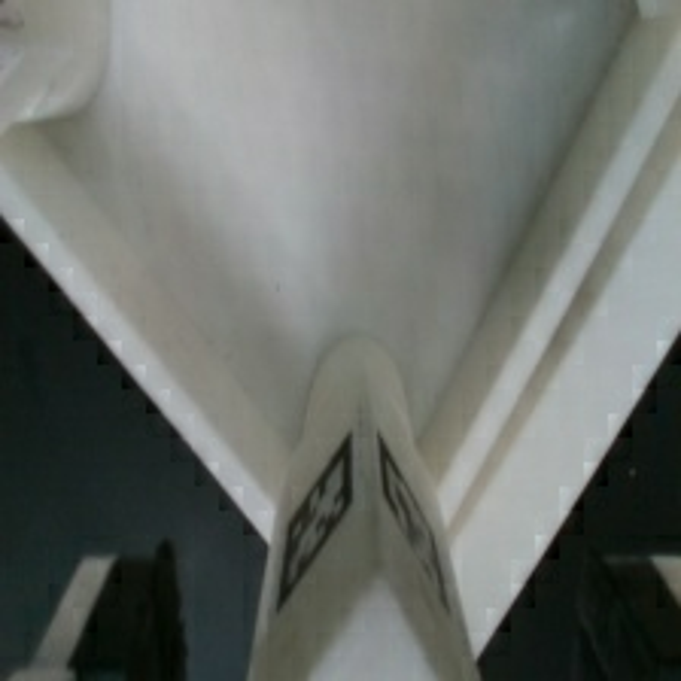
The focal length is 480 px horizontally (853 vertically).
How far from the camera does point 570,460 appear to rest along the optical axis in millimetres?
132

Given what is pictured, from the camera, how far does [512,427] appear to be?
13.1 cm

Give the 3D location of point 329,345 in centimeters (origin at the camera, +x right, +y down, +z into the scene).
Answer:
(-0.5, 0.2, 15.3)

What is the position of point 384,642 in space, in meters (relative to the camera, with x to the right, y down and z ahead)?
(0.005, 0.024, 0.067)

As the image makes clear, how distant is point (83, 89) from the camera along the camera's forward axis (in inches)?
5.32

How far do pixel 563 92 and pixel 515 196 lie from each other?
2.1cm

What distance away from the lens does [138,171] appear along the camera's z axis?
145 mm

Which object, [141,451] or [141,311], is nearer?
[141,311]

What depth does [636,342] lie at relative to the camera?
0.415 ft

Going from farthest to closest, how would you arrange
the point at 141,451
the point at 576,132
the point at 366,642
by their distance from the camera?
the point at 141,451 > the point at 576,132 > the point at 366,642

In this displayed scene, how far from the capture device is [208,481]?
0.541ft

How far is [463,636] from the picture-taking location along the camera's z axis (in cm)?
9.2

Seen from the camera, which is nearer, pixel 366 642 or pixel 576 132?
pixel 366 642

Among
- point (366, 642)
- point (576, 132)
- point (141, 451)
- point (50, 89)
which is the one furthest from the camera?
point (141, 451)

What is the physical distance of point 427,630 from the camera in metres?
0.072

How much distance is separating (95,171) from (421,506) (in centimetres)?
11.0

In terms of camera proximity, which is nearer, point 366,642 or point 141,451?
point 366,642

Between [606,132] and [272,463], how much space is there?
4.20 inches

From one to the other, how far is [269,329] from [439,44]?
71 mm

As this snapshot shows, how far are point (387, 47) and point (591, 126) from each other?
0.194 feet

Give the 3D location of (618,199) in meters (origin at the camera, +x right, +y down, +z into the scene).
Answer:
(0.068, -0.019, 0.121)

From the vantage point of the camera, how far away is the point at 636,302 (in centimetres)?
12.5
